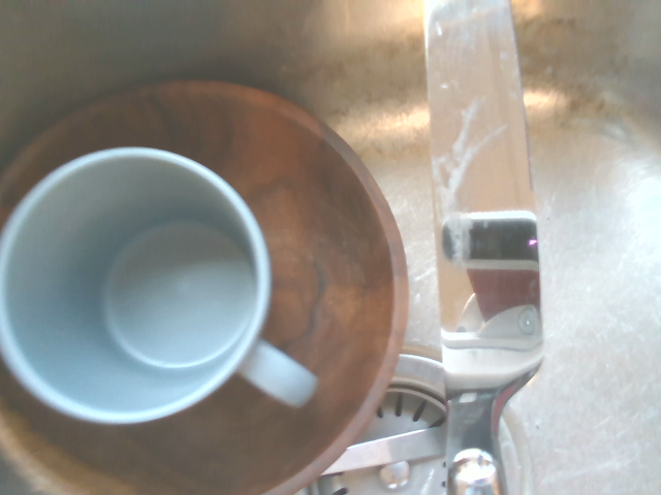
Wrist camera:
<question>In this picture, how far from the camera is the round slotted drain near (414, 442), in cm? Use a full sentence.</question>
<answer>The camera sees the round slotted drain near (414, 442) at a depth of 30.0 centimetres.</answer>
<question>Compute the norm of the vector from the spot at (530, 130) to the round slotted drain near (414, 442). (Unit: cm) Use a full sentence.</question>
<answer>Measured in 3D, the distance from the spot at (530, 130) to the round slotted drain near (414, 442) is 16.6 centimetres.</answer>
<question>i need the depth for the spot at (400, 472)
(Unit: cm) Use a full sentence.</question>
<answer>In this image, the depth of the spot at (400, 472) is roughly 29.8 centimetres.</answer>
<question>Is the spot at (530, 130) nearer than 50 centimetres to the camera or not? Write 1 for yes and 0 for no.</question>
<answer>1</answer>
